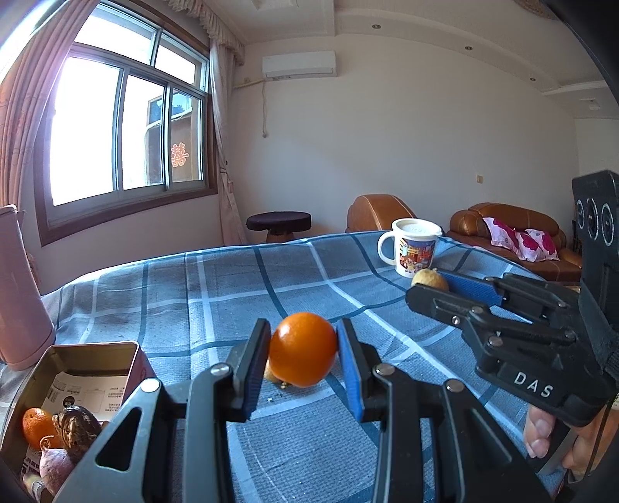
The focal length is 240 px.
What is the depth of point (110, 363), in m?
0.176
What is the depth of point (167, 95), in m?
1.268
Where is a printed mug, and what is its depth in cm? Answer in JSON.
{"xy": [416, 236], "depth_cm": 38.1}
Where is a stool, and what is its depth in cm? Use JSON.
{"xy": [280, 224], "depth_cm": 202.3}
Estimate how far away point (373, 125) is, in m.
2.085
